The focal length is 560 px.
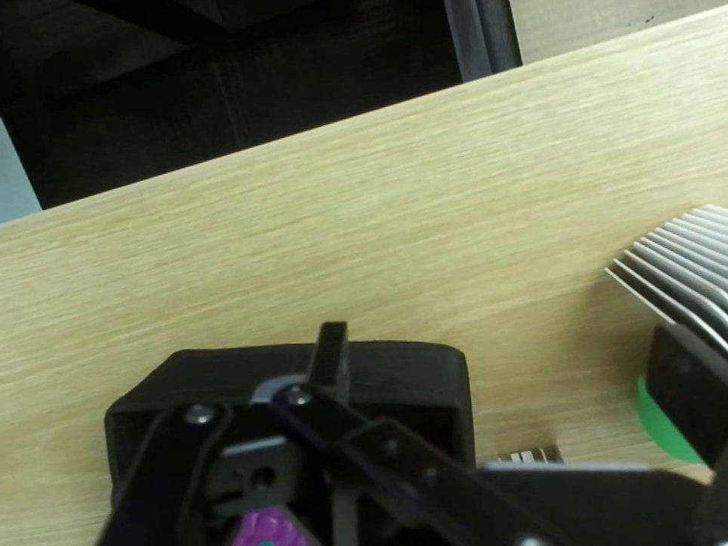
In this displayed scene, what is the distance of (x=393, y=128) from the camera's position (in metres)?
0.28

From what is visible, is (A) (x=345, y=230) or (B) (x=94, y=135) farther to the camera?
(B) (x=94, y=135)

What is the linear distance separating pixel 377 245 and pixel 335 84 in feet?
2.76

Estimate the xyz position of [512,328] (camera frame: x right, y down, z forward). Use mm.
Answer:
(81, 31, 300)

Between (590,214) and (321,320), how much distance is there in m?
0.15

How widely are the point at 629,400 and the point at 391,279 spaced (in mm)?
149

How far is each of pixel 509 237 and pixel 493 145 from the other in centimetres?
4.8

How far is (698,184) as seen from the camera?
269 millimetres

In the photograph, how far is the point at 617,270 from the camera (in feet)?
0.92

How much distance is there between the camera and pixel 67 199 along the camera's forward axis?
118.8 centimetres

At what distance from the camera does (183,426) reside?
0.10 m

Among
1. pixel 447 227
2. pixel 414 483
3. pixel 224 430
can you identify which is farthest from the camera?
pixel 447 227

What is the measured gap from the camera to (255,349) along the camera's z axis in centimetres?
31.4

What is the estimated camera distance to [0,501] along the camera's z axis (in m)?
0.37

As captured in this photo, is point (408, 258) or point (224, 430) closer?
point (224, 430)

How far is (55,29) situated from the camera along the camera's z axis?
110.7cm

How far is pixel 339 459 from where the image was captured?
0.09 metres

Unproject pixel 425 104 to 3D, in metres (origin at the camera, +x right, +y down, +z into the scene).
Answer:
(0.031, -0.084, 0.276)

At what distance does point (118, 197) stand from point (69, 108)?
38.86 inches

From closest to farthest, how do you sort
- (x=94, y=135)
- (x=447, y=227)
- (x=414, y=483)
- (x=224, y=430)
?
(x=414, y=483) → (x=224, y=430) → (x=447, y=227) → (x=94, y=135)

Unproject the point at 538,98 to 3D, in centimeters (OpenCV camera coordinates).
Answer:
(8.5, -8.5, 26.8)

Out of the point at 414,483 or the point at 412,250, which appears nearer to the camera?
the point at 414,483

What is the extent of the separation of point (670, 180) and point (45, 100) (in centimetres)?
120.8
